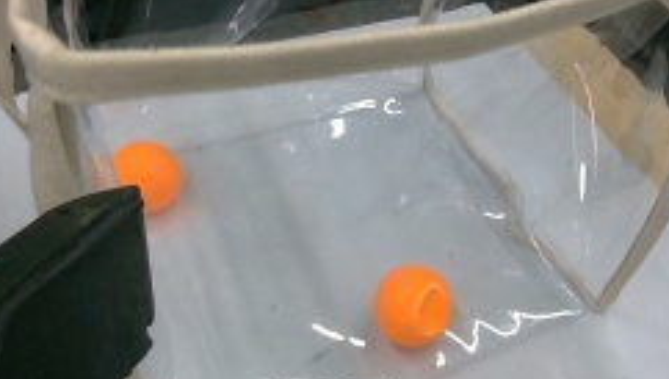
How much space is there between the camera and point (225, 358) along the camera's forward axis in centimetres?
30.8

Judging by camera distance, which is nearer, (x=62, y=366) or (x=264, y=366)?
(x=62, y=366)

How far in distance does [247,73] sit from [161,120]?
304 mm

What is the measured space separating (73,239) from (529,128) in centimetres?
38.7

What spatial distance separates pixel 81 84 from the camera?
0.368 ft

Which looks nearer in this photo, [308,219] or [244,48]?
[244,48]

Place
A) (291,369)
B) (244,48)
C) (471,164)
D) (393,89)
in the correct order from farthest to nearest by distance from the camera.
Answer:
(393,89)
(471,164)
(291,369)
(244,48)

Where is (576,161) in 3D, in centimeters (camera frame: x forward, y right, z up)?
(39.8, 16.6, 1.9)

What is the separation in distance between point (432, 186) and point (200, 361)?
173 millimetres

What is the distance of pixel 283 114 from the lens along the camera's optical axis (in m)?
0.42

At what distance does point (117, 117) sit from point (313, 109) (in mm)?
129

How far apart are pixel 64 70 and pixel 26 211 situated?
28.1 cm

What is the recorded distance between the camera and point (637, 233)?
11.15 inches

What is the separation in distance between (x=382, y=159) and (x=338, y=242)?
7.3cm

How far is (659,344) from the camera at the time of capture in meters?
0.32

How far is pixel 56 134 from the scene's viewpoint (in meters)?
0.12

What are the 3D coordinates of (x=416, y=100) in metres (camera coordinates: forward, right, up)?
(0.432, 0.060, 0.064)

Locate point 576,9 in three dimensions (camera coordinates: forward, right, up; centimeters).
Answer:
(14.7, 6.2, 4.6)

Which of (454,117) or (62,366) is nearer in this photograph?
(62,366)

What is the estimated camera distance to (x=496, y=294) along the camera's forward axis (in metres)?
0.33

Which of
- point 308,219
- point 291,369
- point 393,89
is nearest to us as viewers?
point 291,369

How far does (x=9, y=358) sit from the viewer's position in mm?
60

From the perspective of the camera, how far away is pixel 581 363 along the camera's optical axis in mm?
310
